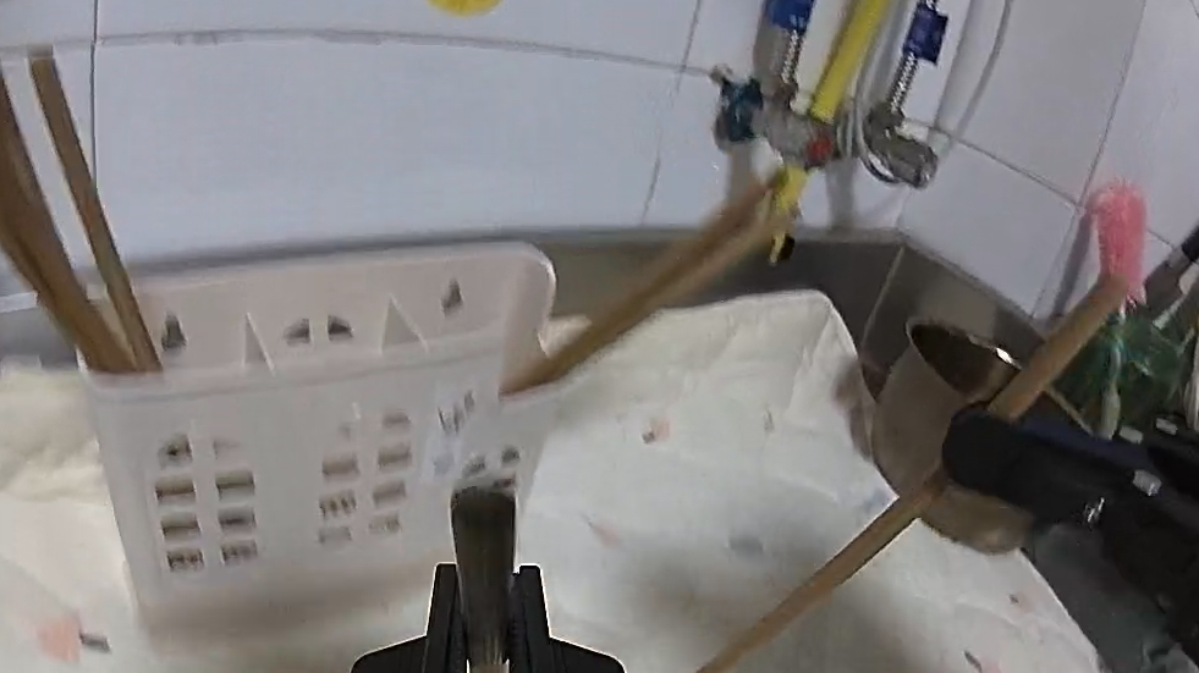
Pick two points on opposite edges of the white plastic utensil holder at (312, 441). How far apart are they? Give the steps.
Real size: about 14.5 cm
Edge pixels: (310, 256), (355, 591)
Size in the image = sqrt((355 - 310)^2 + (591 - 256)^2) = 338 px
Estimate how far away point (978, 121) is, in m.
0.522
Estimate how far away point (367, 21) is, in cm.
32.2
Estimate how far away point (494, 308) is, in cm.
34.5
